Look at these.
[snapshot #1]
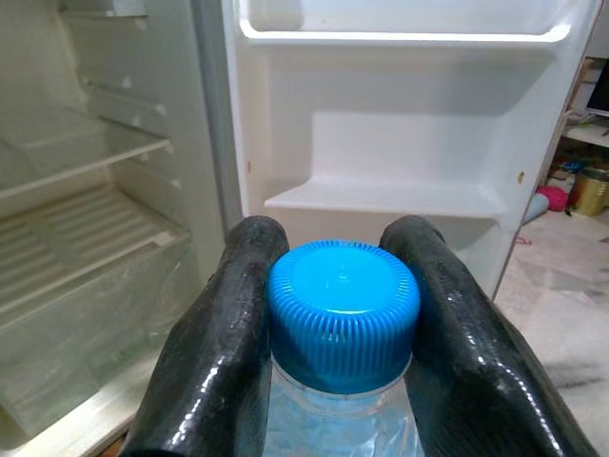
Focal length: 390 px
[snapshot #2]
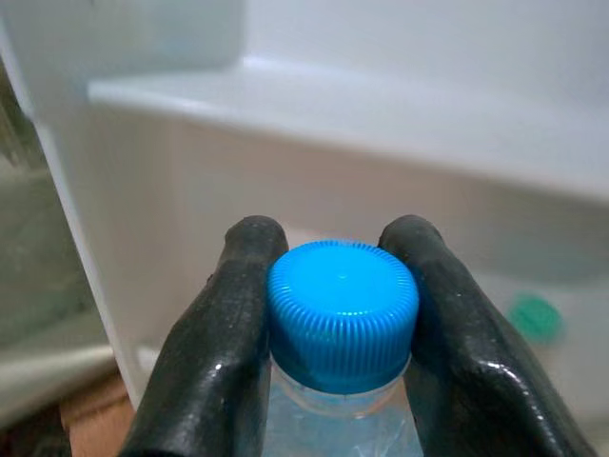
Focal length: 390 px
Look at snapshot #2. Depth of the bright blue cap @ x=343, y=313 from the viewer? ~0.064 meters
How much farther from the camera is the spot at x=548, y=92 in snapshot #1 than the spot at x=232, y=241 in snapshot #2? 0.311 meters
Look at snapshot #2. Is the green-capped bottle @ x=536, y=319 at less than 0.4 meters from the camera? yep
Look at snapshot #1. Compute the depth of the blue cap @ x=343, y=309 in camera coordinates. ~0.066 meters
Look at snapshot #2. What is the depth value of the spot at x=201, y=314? ~0.062 meters
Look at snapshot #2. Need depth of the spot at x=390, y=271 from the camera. ~0.074 meters
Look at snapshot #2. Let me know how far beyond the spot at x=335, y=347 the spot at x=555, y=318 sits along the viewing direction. ~0.155 meters
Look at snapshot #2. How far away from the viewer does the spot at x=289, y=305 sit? ~0.067 meters
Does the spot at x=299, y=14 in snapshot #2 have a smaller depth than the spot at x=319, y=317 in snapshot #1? nope
